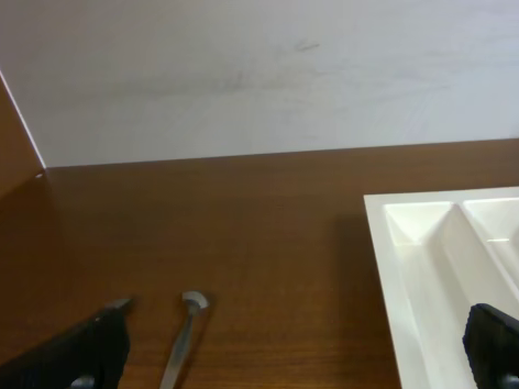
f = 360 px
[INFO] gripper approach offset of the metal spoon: 19.0 cm
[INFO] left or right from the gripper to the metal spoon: Left
